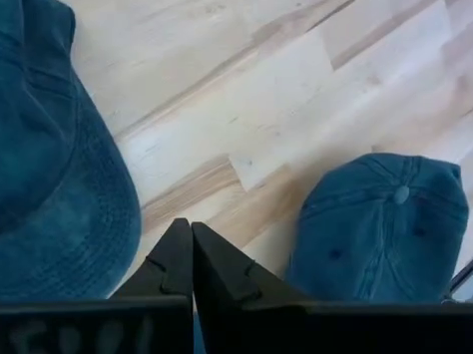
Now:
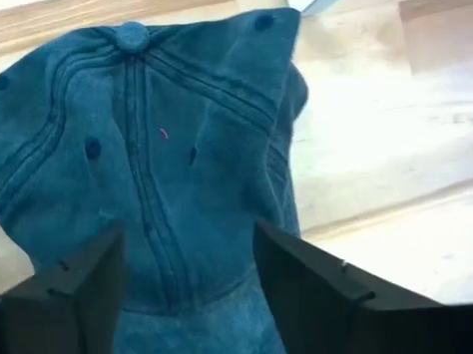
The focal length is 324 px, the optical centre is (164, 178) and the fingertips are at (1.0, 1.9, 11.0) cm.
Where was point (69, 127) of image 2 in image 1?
out of view
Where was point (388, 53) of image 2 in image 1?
out of view
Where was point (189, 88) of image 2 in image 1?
out of view
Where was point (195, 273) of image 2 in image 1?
out of view
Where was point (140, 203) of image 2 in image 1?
out of view
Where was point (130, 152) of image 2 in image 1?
out of view
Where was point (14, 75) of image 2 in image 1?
out of view
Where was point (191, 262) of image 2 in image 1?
out of view
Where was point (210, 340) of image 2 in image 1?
[44, 240]
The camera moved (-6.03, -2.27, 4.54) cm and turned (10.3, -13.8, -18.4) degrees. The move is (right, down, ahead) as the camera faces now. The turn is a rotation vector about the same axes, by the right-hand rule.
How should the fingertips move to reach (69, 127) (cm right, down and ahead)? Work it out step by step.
Same point in image 1: out of view, so can't triangulate
Depth: about 15.1 cm
Right of the camera = (x - centre x) * depth / focal length = (69 - 164) * 15.1 / 324 = -4.4 cm
Down from the camera = (y - centre y) * depth / focal length = (127 - 178) * 15.1 / 324 = -2.4 cm
Offset = (right, down, depth) - fingertips = (-4.4, -2.4, 15.1) - (1.0, 1.9, 11.0) = (-5.4, -4.3, 4.1) cm
If I closed now, would that point be between the fingertips? no
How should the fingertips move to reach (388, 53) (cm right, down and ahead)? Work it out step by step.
Same point in image 1: out of view, so can't triangulate
Depth: about 20.6 cm
Right of the camera: about 14.5 cm
Down from the camera: about -8.1 cm
Offset = (right, down, depth) - fingertips = (14.5, -8.1, 20.6) - (1.0, 1.9, 11.0) = (13.5, -10.0, 9.6) cm
If I closed now, would that point be between the fingertips? no
